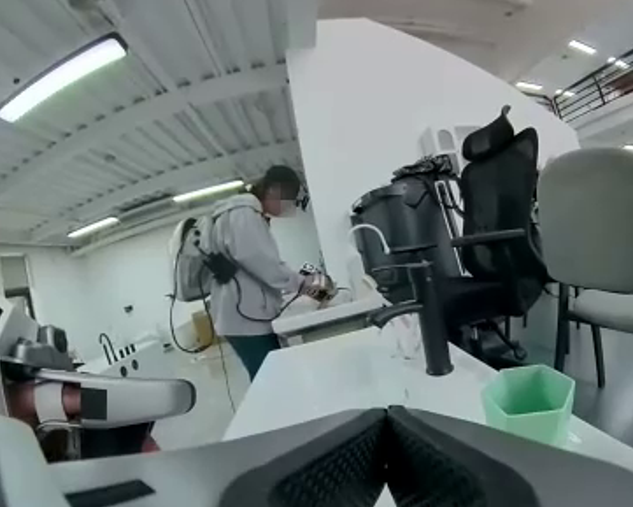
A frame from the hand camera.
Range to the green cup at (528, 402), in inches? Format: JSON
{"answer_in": 5.9}

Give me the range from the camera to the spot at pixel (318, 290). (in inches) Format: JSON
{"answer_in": 51.3}

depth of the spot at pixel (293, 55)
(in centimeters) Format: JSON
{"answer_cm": 188.4}

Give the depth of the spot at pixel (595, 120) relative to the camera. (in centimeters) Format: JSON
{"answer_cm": 314.6}

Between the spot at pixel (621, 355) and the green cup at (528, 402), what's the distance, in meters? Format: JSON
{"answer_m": 1.305}

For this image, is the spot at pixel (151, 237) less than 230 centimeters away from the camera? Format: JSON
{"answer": false}

